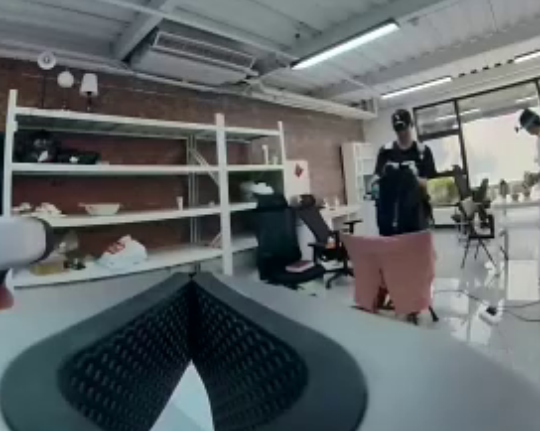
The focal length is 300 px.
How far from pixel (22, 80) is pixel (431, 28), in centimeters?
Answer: 460.4
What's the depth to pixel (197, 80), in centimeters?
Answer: 327.3
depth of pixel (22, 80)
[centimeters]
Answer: 196.9
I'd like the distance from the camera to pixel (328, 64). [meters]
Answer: 4.011
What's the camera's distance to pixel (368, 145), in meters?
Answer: 6.263
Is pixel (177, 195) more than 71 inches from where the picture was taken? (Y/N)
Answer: Y
